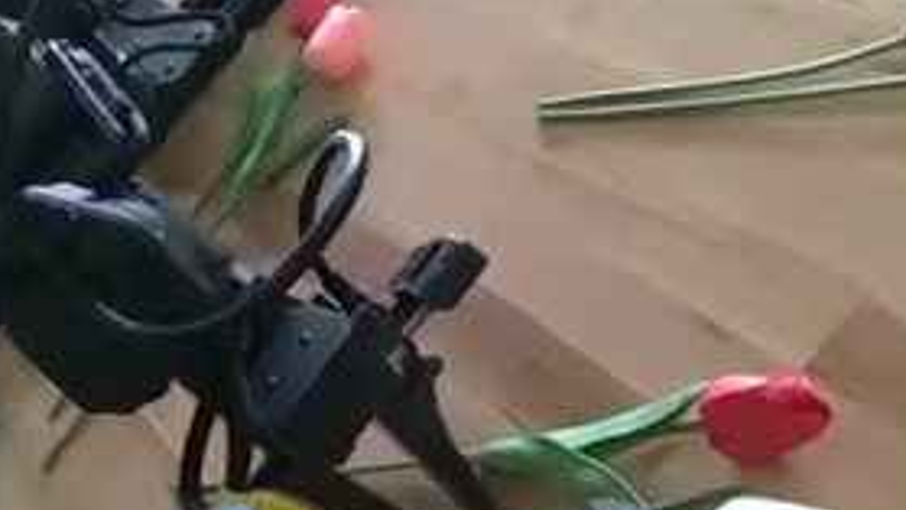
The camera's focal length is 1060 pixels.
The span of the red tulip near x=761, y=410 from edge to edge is 0.05 m.
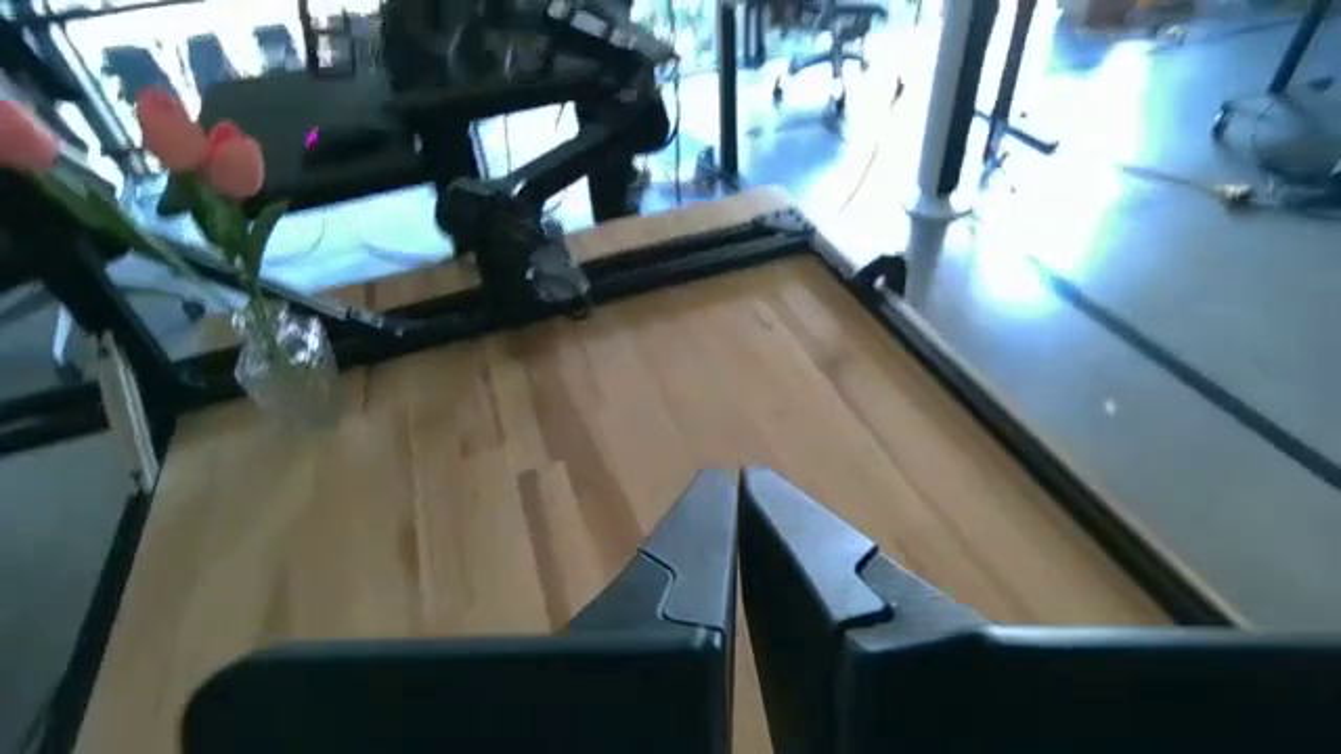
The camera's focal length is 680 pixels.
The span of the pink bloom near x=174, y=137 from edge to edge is 0.03 m.
